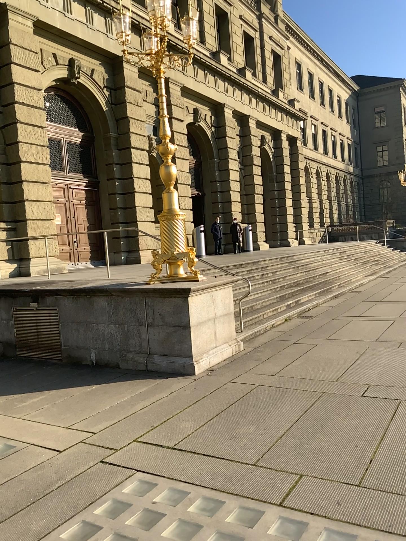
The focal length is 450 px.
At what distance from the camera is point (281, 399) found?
443cm

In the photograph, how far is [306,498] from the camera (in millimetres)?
2748

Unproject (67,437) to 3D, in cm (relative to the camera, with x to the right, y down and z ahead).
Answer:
(-117, 151, 392)

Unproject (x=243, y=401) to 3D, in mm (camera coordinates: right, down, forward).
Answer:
(409, 1363, 4469)

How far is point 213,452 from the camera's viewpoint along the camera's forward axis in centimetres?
345

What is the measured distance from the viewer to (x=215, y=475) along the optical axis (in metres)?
3.10

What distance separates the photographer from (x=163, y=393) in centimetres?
495

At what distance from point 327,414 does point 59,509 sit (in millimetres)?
2326

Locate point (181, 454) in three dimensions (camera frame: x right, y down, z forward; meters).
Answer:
(-0.16, 1.46, 3.46)

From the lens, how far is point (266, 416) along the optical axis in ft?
13.3

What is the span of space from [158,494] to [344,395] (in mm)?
2220

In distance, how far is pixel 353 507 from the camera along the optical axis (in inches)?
103

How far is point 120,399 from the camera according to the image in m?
4.86

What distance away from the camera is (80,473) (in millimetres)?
3297
